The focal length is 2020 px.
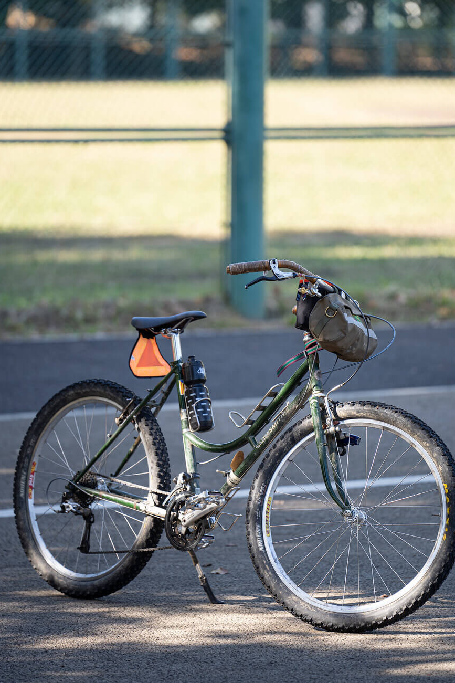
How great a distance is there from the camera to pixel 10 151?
50.4 m

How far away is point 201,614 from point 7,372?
766 cm

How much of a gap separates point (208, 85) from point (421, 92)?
11.9 m

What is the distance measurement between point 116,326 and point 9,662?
11174mm

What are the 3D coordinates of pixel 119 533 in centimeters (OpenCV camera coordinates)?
(-48, 86, 900)

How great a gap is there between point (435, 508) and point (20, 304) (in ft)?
35.1

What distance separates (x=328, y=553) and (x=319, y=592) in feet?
2.59

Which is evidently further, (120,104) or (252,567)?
(120,104)

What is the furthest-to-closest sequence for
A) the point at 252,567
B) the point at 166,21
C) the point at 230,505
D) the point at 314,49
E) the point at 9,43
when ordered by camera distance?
1. the point at 314,49
2. the point at 166,21
3. the point at 9,43
4. the point at 230,505
5. the point at 252,567

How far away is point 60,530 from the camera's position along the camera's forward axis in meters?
9.53

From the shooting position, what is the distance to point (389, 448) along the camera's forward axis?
38.5ft

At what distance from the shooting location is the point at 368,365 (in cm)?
1610

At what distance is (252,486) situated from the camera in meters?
7.61

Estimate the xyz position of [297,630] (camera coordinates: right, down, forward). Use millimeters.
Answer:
(268, 1103, 7706)

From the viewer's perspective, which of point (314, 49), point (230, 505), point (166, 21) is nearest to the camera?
point (230, 505)

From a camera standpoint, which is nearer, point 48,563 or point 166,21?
point 48,563

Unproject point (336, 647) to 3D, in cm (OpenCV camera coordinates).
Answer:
(40, 112, 741)

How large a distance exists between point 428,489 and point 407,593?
10.5ft

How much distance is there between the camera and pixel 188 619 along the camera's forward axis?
787 centimetres

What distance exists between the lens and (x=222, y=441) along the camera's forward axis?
40.2 ft

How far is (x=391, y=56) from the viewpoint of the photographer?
40.7 m

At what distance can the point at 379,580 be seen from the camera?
27.7ft
